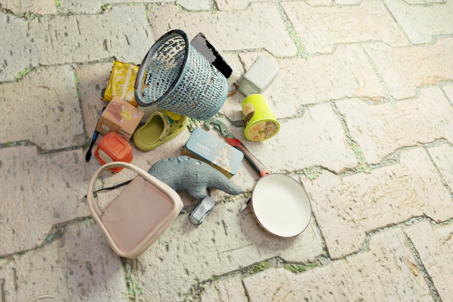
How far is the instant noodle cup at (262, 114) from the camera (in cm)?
121.9
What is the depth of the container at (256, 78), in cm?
129.6
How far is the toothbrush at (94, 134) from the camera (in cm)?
108.8
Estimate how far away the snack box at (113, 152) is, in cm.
103.8
